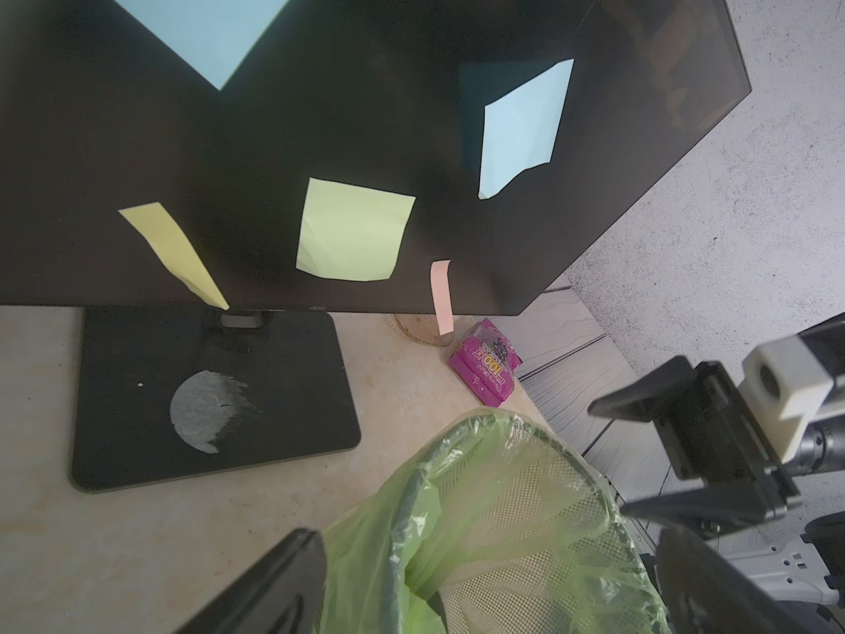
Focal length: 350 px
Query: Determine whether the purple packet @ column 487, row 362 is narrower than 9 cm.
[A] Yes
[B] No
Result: B
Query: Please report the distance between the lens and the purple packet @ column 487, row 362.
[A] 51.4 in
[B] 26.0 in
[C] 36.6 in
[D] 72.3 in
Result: B
